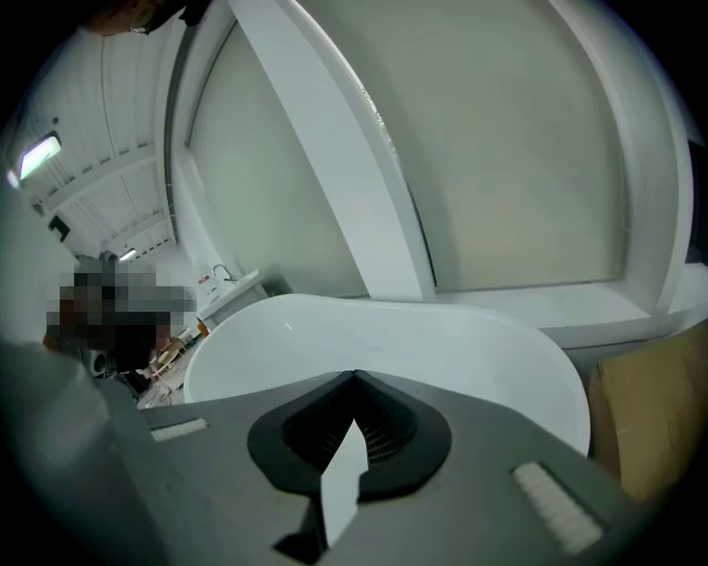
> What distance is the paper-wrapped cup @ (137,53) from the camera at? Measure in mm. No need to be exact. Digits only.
not found
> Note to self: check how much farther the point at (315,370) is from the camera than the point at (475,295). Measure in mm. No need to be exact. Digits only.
296
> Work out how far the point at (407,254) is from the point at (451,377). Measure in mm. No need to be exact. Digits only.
471
